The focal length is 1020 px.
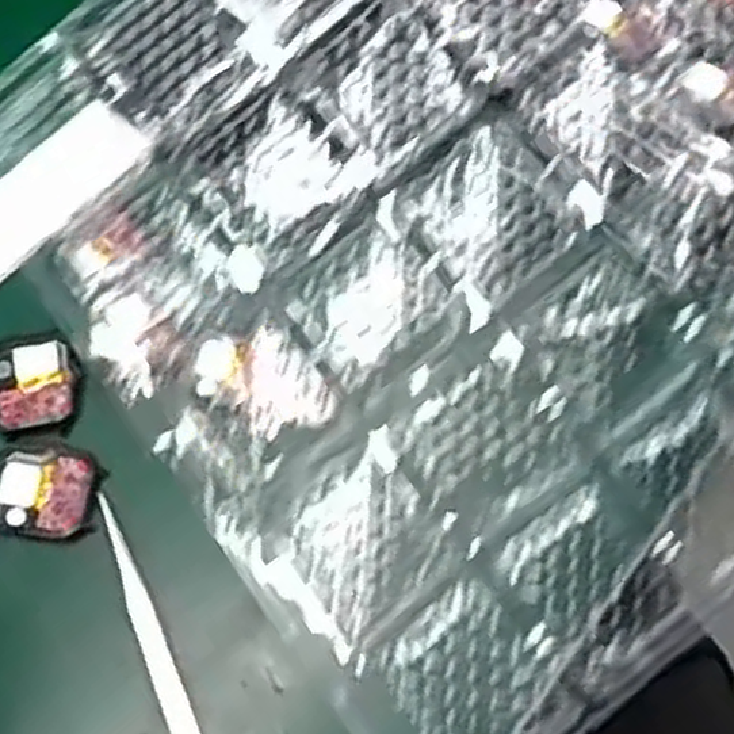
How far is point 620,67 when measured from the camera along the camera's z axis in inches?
12.75

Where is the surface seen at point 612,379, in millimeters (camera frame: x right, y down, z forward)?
(79, 4, 328)

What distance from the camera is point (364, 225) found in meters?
0.339

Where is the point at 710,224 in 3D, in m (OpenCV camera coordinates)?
(0.110, -0.046, 0.322)

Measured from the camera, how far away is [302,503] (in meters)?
0.336

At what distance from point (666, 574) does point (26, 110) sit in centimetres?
26.3

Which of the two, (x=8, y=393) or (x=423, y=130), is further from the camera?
(x=8, y=393)

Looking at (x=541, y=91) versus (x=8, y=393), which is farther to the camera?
(x=8, y=393)

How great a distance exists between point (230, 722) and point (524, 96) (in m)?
0.269

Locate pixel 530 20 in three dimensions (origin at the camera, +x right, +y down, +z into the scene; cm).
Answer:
(5.5, -11.5, 32.7)

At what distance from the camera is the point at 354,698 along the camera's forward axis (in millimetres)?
331

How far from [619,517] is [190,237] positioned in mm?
169

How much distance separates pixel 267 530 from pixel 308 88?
0.146 metres

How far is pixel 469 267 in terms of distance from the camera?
33.5 cm

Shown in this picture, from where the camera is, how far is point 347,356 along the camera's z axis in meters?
0.340

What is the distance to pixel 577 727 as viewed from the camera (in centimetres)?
32.8

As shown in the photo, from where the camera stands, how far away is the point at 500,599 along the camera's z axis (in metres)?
0.337

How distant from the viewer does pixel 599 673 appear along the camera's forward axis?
0.334 meters

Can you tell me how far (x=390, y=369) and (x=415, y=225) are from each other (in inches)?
1.90

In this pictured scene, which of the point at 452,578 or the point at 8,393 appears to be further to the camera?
the point at 8,393
